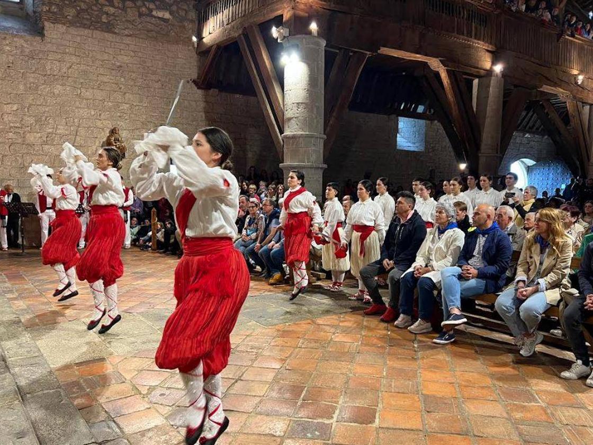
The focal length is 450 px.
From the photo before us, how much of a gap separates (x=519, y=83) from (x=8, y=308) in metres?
11.4

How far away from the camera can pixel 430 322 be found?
4.43 m

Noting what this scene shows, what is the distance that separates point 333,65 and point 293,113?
6.59 ft

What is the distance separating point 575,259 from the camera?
4.00m

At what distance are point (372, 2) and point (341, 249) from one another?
569 cm

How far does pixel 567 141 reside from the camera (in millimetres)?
14105

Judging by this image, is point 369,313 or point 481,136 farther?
point 481,136

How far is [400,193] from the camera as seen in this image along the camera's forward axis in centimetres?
491

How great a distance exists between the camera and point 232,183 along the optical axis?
86.9 inches

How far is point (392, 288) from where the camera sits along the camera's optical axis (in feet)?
15.4

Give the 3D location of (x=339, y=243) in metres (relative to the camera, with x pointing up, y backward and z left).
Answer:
(-0.28, -6.00, -0.58)

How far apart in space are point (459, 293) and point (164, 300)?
337 centimetres

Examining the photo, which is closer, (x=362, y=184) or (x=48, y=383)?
(x=48, y=383)

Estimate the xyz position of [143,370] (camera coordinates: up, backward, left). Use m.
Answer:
(-1.08, -3.28, 1.12)

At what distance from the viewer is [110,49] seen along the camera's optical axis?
1136cm

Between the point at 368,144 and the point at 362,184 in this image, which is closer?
the point at 362,184

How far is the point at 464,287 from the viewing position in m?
4.16

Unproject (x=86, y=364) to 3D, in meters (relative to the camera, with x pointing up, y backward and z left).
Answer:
(-1.05, -3.34, 1.56)

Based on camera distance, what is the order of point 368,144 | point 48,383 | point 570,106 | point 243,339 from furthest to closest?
point 368,144
point 570,106
point 243,339
point 48,383

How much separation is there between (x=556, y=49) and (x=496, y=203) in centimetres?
670

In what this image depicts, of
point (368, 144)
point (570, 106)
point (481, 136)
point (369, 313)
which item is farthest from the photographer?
point (368, 144)

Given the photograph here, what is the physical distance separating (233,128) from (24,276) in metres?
7.57

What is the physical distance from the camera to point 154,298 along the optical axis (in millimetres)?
5501
